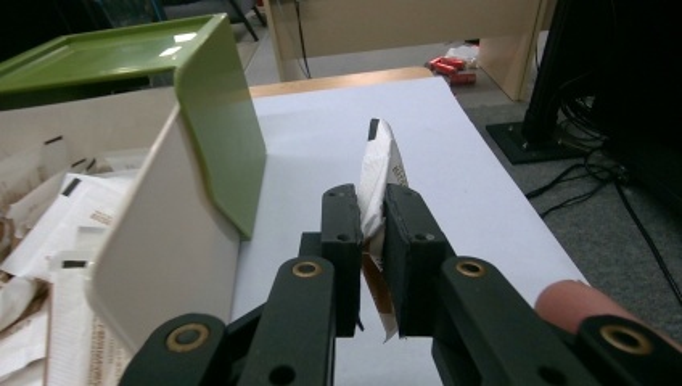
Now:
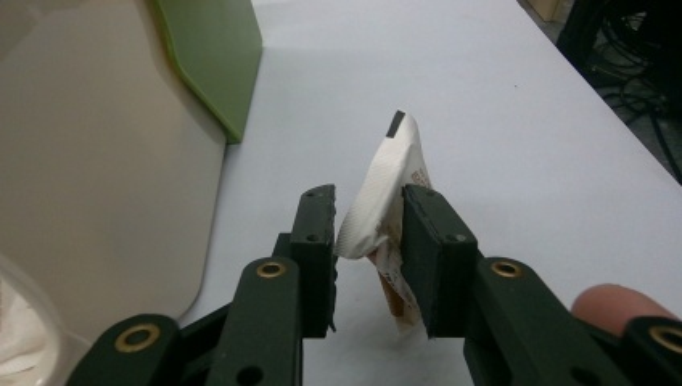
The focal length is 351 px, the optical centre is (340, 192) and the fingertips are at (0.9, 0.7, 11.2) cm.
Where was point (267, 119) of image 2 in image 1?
[272, 219]
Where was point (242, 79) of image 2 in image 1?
[251, 185]
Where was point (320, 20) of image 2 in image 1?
[313, 130]
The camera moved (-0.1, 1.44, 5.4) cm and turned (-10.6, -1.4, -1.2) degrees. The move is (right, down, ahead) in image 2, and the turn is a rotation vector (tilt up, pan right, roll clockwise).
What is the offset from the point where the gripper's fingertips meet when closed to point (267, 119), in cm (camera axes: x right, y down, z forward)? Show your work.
In image 1: (272, 219)
Lens distortion: small
Corrected for the turn = (272, 219) rotated by (10.6, 1.4, 1.2) degrees = (281, 153)
Shift in y = 153 - 119 = 34 px
Pixels from centre = 153 - 192 = -39 px
Depth = (focal length × move down - pixels from centre × move ahead) / shift = (351 × 1.44 - (-39) × 5.4) / 34 = (505.44 - (-210.6)) / 34 = 716.04 / 34 = 21.1 cm
Right of the camera = (x - centre x) × depth / focal length = (267 - 340) × 21.1 / 351 = -4.4 cm
Down from the camera = (y - centre y) × depth / focal length = (119 - 192) × 21.1 / 351 = -4.4 cm
Offset = (right, down, depth) - fingertips = (-4.4, -4.4, 21.1) - (0.9, 0.7, 11.2) = (-5.3, -5.1, 9.9) cm
Would closing now pinch that exact spot? no
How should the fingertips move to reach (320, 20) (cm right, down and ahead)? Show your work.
In image 1: (313, 130)
Lens distortion: small
Corrected for the turn = (313, 130) rotated by (10.6, 1.4, 1.2) degrees = (323, 60)
Shift in y = 60 - 20 = 40 px
Pixels from centre = 60 - 192 = -132 px
Depth = (focal length × move down - pixels from centre × move ahead) / shift = (351 × 1.44 - (-132) × 5.4) / 40 = (505.44 - (-712.8)) / 40 = 1218.24 / 40 = 30.5 cm
Right of the camera ≈ -1.7 cm
Down from the camera ≈ -15.1 cm
Offset = (right, down, depth) - fingertips = (-1.7, -15.1, 30.5) - (0.9, 0.7, 11.2) = (-2.6, -15.8, 19.3) cm
Would closing now pinch that exact spot? no
